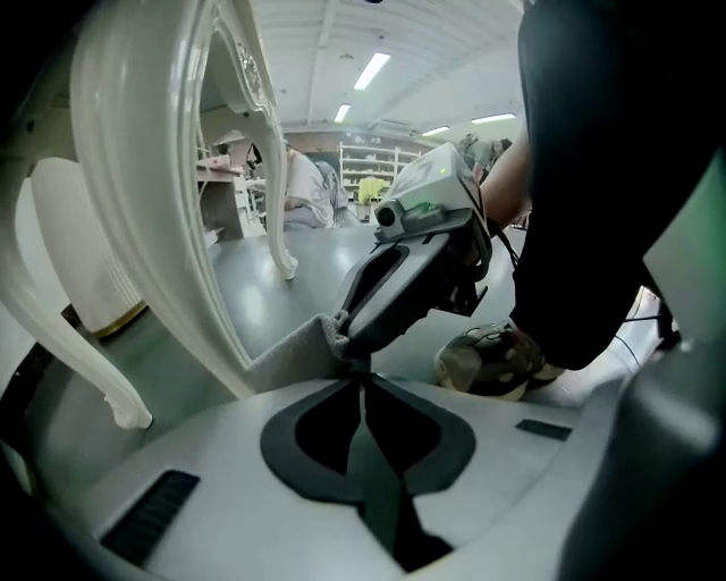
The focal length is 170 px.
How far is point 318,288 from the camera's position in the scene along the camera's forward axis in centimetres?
38.0

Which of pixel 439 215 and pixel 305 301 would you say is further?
pixel 305 301

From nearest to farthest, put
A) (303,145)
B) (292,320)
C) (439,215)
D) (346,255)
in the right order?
(439,215) < (292,320) < (346,255) < (303,145)

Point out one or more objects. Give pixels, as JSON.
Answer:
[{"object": "ceiling strip lights", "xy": [371, 70]}]

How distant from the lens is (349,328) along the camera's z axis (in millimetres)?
94

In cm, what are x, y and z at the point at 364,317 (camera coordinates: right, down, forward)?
(0.2, 1.5, 9.4)

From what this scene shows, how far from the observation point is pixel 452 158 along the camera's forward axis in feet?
0.345

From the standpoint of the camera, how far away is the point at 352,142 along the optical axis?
13.769 ft

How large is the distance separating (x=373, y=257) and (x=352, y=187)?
17.620 feet

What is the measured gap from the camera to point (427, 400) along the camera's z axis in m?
0.069

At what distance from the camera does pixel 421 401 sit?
0.068 meters

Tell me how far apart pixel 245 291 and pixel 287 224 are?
2.499 feet

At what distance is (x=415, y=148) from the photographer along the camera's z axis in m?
4.405

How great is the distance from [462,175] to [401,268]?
8.9 cm

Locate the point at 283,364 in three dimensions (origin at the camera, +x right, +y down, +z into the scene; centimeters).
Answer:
(-4.6, 4.4, 9.0)

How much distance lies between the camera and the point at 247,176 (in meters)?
2.754

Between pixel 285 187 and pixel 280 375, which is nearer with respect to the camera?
pixel 280 375

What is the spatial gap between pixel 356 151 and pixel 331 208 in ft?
15.114
